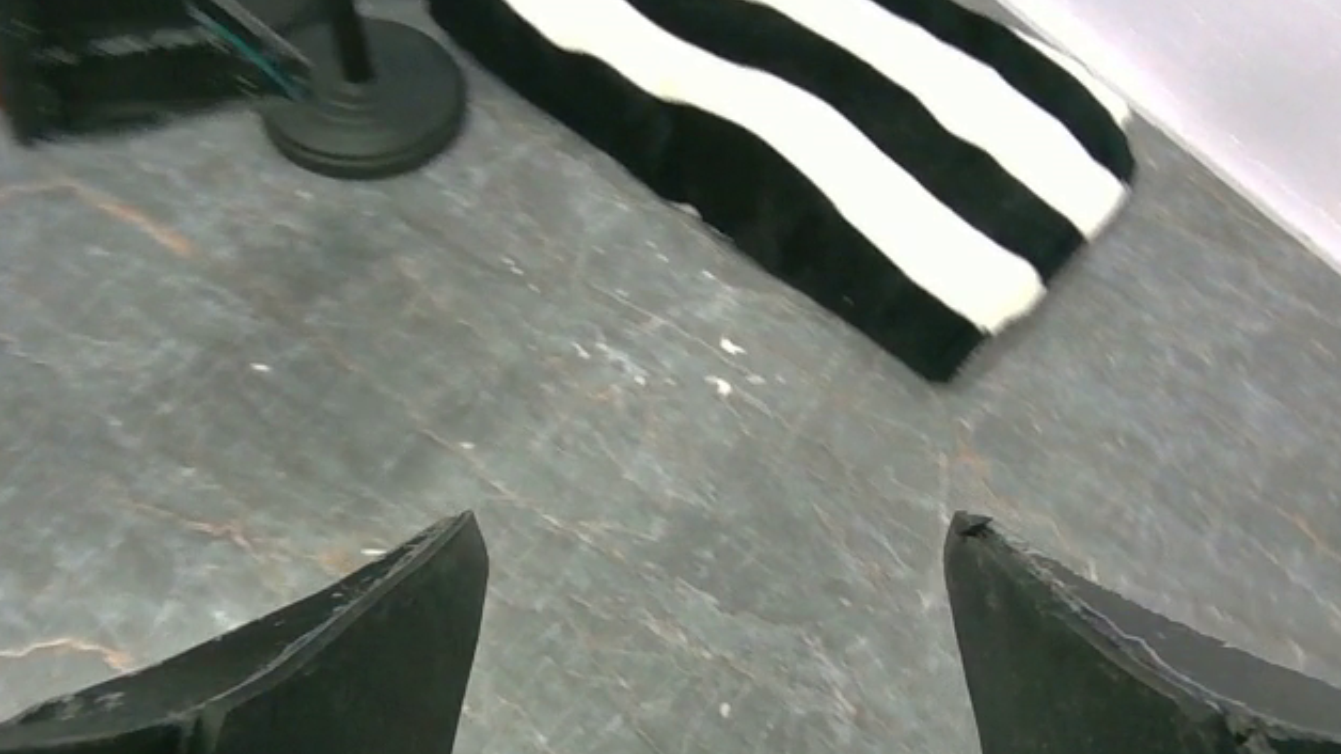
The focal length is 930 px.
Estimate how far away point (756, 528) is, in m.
0.433
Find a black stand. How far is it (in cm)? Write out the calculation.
Pixel: (379, 118)
Endpoints: (296, 39), (459, 72)
Size in the image = √((459 - 296)² + (72 - 39)²) = 166 px
Actual size ≈ 9.1 cm
Depth = focal length · actual size / size in the image = 930 · 9.1 / 166 = 51.0 cm
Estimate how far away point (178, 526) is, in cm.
39.4
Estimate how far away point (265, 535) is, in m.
0.398
